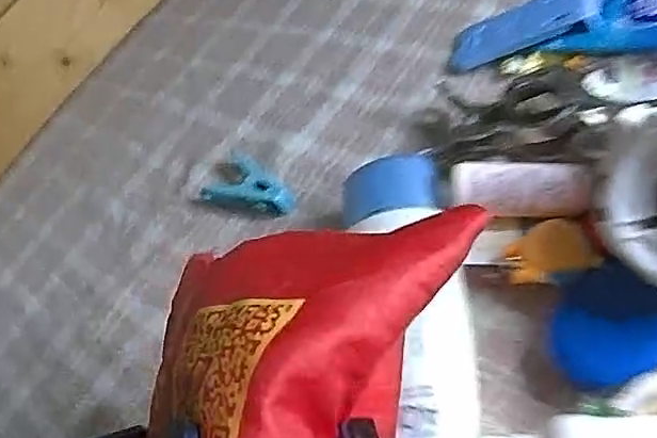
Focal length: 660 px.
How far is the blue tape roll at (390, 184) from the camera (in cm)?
27.2
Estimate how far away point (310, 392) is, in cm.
11.2
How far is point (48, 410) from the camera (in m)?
0.325
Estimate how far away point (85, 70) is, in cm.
51.7
